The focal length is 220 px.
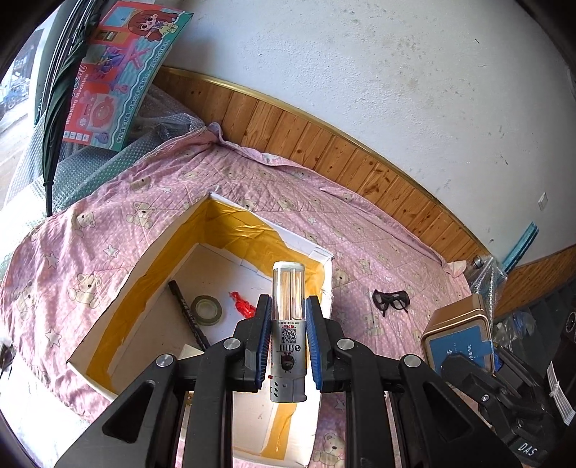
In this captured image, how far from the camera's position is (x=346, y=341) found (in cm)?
7.9

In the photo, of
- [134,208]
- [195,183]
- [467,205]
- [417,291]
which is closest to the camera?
[134,208]

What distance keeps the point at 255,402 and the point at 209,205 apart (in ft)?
0.997

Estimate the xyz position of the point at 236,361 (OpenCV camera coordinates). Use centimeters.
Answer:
(-1.9, 4.4, 7.4)

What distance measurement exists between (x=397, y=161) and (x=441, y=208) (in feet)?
0.974

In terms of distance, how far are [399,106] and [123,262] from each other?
0.847 meters

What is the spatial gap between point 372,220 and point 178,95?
0.876 meters

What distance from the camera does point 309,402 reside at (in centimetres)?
18.3

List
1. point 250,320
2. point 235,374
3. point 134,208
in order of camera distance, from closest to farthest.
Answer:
point 235,374
point 250,320
point 134,208

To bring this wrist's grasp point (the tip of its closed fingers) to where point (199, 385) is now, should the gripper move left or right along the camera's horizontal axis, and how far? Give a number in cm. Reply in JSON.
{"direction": "left", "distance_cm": 2.7}

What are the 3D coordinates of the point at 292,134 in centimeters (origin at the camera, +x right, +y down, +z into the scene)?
(1.7, -36.7, 67.8)

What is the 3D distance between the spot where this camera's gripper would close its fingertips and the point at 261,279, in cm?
28.2

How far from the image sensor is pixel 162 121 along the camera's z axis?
50.2 cm

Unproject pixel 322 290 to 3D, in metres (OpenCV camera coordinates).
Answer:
(0.050, 0.066, 0.309)

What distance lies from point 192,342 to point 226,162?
1.711ft

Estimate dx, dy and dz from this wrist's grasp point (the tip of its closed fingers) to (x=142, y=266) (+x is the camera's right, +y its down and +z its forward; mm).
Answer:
(-161, -10, 77)

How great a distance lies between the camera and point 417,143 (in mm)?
625

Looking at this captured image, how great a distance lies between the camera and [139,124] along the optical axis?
0.475 metres

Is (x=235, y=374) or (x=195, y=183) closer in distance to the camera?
(x=235, y=374)

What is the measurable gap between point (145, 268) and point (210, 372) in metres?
0.210

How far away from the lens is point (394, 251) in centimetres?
74.2

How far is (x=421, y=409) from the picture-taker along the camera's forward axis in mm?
42

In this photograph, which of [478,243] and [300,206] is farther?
[478,243]

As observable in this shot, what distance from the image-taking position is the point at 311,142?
0.689 metres

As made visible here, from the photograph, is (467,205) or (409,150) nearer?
(409,150)

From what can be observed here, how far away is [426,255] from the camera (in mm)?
873

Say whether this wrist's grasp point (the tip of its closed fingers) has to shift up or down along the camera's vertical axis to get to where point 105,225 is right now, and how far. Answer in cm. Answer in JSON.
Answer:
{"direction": "up", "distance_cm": 6.8}
